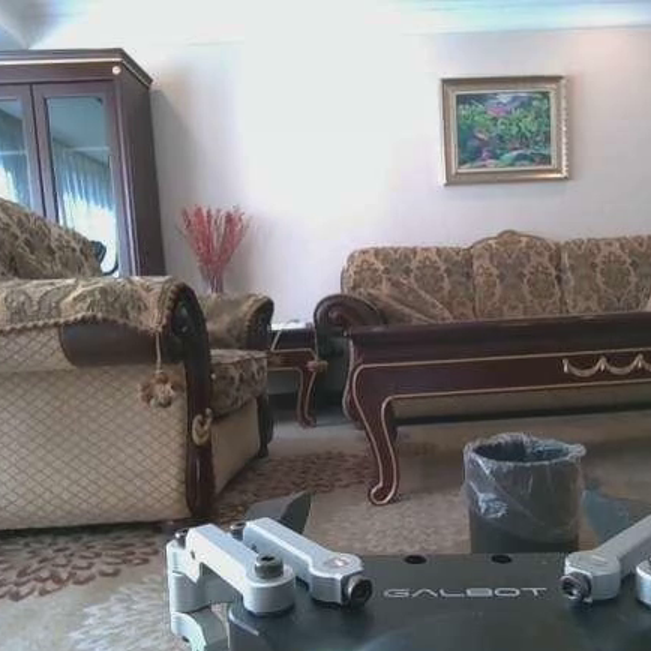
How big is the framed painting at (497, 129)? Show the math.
Actual span ~ 76.4 cm
Opposite edges: (444, 131), (566, 127)
Span in the image = sqrt((566 - 444)**2 + (131 - 127)**2) = 122 px
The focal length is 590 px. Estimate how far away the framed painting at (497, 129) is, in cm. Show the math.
Depth = focal length * actual span / span in the image = 590 * 76.4 / 122 = 369.5 cm
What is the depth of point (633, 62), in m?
3.688
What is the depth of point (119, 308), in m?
1.320
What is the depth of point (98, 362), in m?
1.387
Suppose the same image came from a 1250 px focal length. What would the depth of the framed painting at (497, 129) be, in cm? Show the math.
Depth = focal length * actual span / span in the image = 1250 * 76.4 / 122 = 782.8 cm
